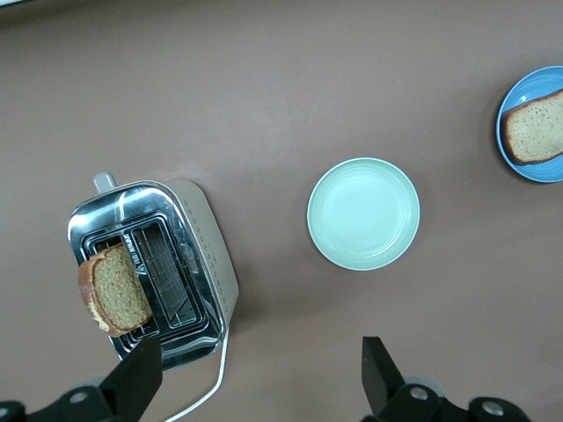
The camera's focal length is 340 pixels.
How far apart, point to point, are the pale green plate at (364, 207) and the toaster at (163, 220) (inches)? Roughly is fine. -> 14 in
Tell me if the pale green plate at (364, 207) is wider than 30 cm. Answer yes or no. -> No
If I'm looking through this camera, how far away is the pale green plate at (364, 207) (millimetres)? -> 610 mm
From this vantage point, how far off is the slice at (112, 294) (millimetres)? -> 408 mm
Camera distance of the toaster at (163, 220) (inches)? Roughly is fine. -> 17 in
